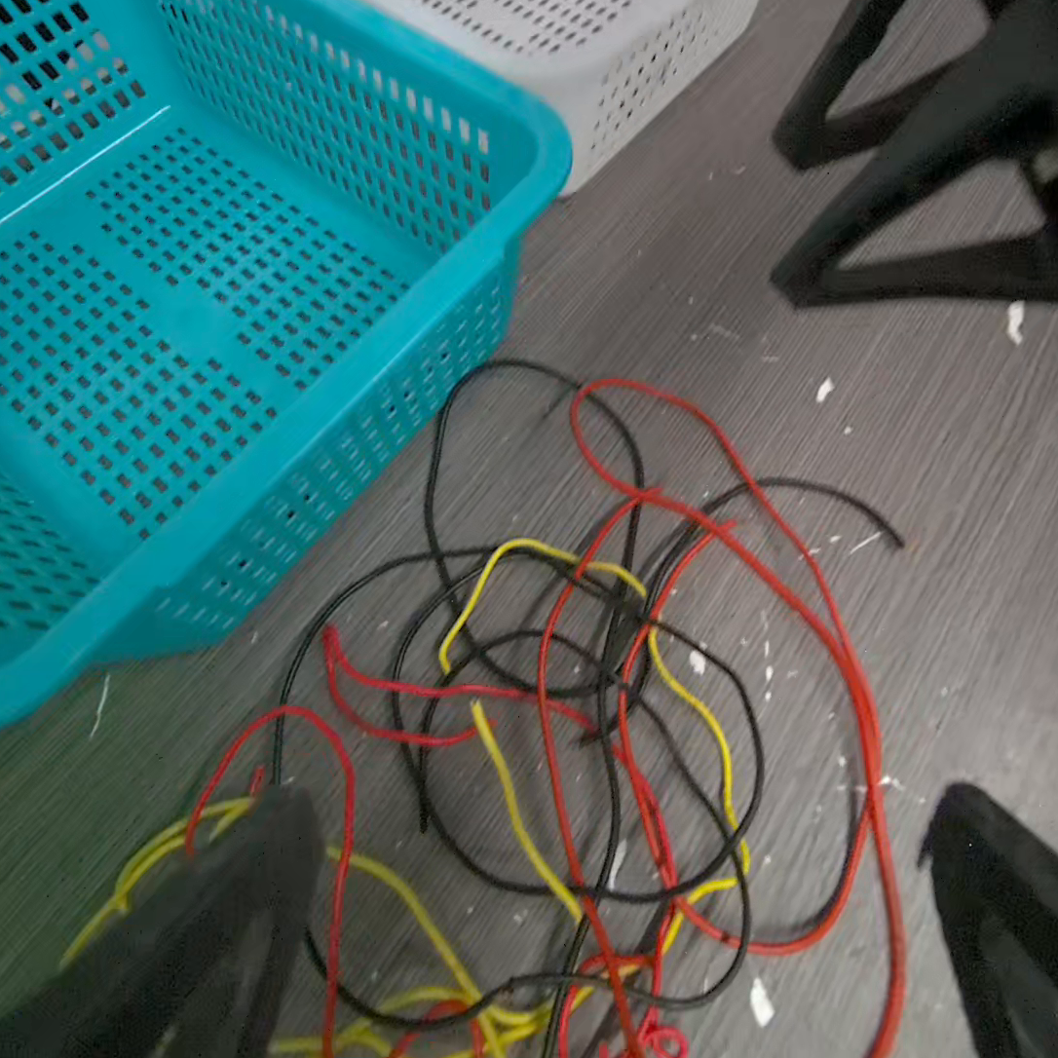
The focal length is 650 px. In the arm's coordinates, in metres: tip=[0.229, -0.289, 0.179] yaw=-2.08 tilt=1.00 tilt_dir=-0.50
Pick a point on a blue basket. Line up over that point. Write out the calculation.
Blue basket: at (94, 218)
Where the gripper would land: (621, 850)
Error right in the picture ≈ -0.291 m
Error up in the picture ≈ 0.292 m
Picture right, in the arm's axes = (cos(yaw), sin(yaw)) = (cos(-2.08), sin(-2.08)) = (-0.487, -0.873)
Picture up, in the arm's axes = (-sin(yaw), cos(yaw)) = (0.873, -0.487)
Move = error right × picture right + error up × picture up = -0.291 × (-0.487, -0.873) + 0.292 × (0.873, -0.487) = (0.397, 0.112) m
Target = tip + move = (0.229, -0.289) + (0.397, 0.112) = (0.626, -0.177) m
Length of the move = √(0.397² + 0.112²) = 0.412 m
Lined up to begin with (within 0.02 m)? 0.412 ≥ 0.02, so no
